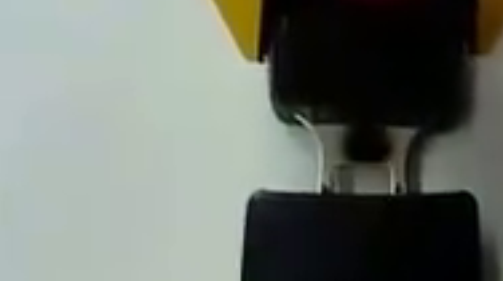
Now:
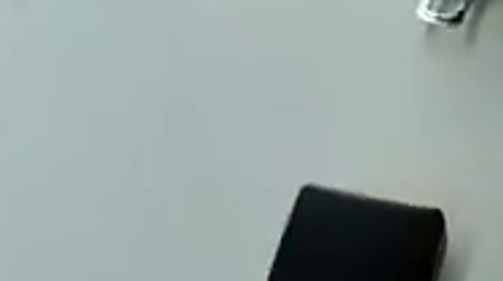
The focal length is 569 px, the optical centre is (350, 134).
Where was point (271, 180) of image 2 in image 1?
[181, 190]
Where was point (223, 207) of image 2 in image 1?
[126, 247]
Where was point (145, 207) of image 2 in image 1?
[23, 273]
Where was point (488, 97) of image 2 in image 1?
hidden
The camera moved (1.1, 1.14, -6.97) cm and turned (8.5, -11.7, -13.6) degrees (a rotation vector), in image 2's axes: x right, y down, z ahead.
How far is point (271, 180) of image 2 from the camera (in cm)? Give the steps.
Same point in image 1: (181, 190)
Lens distortion: too large to triangulate
Depth ≈ 21.8 cm
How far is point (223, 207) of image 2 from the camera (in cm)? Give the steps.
Same point in image 1: (126, 247)
Lens distortion: too large to triangulate
Depth ≈ 21.3 cm
